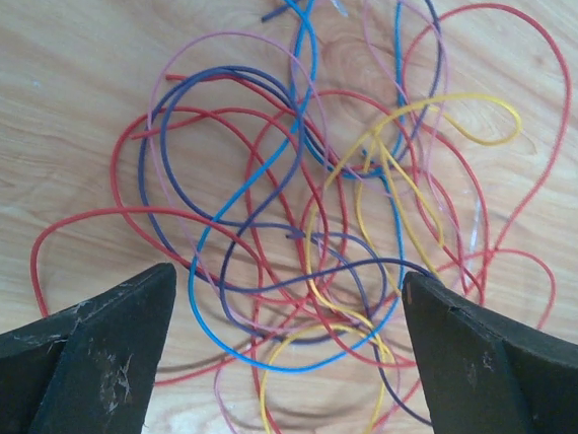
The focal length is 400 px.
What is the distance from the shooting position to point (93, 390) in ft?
0.292

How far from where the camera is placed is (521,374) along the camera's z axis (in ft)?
0.236

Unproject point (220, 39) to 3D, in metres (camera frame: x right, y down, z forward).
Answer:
(-0.028, -0.073, 0.165)

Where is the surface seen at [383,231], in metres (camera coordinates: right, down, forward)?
(0.048, 0.007, 0.200)

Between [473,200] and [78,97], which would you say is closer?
[78,97]

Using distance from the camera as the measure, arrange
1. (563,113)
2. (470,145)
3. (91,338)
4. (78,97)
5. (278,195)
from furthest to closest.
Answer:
(563,113), (470,145), (278,195), (78,97), (91,338)

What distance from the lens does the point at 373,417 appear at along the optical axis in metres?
0.204

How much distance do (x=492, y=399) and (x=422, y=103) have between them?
6.06 inches

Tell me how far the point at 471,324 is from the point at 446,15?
180 millimetres

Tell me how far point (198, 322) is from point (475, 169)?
16.9 centimetres

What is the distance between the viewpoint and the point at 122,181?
15.3 centimetres

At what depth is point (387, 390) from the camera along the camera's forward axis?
0.206 m

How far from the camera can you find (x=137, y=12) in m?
0.152

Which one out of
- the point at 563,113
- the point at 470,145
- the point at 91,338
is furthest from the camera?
the point at 563,113

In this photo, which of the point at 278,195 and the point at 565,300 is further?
the point at 565,300

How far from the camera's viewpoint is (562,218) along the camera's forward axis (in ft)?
0.831

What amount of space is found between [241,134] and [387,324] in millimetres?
121

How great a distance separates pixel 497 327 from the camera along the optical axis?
9.1cm

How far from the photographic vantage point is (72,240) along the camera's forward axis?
5.78 inches

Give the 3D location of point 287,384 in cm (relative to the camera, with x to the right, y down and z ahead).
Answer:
(-0.1, 7.9, 18.4)

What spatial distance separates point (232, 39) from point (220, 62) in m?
0.011

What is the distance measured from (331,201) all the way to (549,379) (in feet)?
0.428

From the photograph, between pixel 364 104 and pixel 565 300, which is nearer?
pixel 364 104
